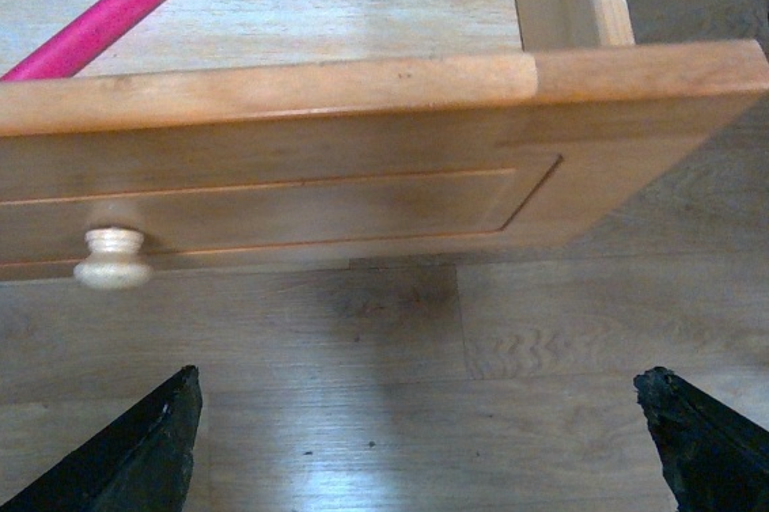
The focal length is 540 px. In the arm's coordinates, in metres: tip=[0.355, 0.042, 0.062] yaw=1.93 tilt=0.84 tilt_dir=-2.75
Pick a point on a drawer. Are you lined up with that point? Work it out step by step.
Drawer: pixel (341, 88)
Going straight down, the gripper lands at: (386, 421)
Offset right in the picture ≈ -0.015 m
Offset up in the picture ≈ 0.065 m
Picture right, in the arm's axes = (cos(yaw), sin(yaw)) = (cos(1.93), sin(1.93)) = (-0.352, 0.936)
Picture up, in the arm's axes = (-sin(yaw), cos(yaw)) = (-0.936, -0.352)
Move = offset right × picture right + offset up × picture up = -0.015 × (-0.352, 0.936) + 0.065 × (-0.936, -0.352) = (-0.056, -0.037) m
Target = tip + move = (0.355, 0.042) + (-0.056, -0.037) = (0.299, 0.005) m
Length of the move = √((-0.056)² + (-0.037)²) = 0.067 m
Lined up (within 0.02 m)? 0.067 ≥ 0.02, so no
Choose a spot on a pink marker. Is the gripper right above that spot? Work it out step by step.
Pink marker: pixel (75, 48)
Going straight down, the gripper lands at: (386, 421)
Offset right in the picture ≈ -0.142 m
Offset up in the picture ≈ 0.149 m
Picture right, in the arm's axes = (cos(yaw), sin(yaw)) = (cos(1.93), sin(1.93)) = (-0.352, 0.936)
Picture up, in the arm's axes = (-sin(yaw), cos(yaw)) = (-0.936, -0.352)
Move = offset right × picture right + offset up × picture up = -0.142 × (-0.352, 0.936) + 0.149 × (-0.936, -0.352) = (-0.089, -0.185) m
Target = tip + move = (0.355, 0.042) + (-0.089, -0.185) = (0.266, -0.143) m
Length of the move = √((-0.089)² + (-0.185)²) = 0.205 m
Lined up (within 0.02 m)? 0.205 ≥ 0.02, so no
